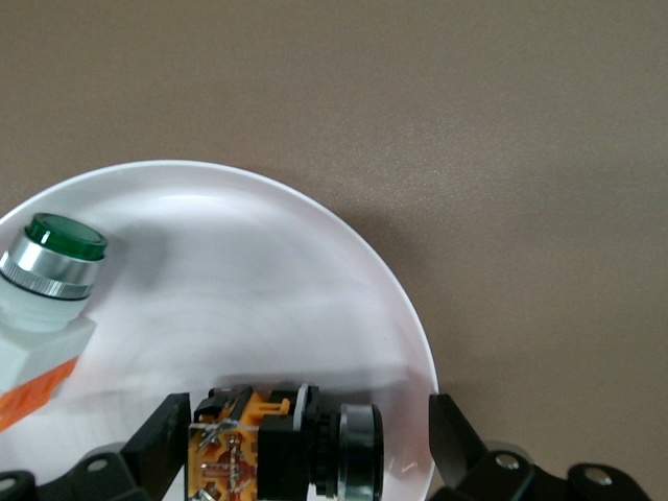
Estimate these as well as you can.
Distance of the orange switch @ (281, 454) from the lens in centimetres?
13.3 centimeters

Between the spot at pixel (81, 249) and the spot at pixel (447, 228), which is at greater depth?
the spot at pixel (447, 228)

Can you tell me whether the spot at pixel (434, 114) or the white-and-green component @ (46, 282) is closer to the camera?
the white-and-green component @ (46, 282)

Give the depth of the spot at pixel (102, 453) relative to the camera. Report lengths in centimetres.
10.8 centimeters

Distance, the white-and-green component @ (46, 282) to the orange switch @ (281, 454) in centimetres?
9.3 centimeters

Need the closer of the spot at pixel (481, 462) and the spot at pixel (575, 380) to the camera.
the spot at pixel (481, 462)

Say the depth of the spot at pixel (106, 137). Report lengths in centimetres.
15.1 centimeters

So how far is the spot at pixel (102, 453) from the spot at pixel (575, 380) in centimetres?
17.1 centimeters

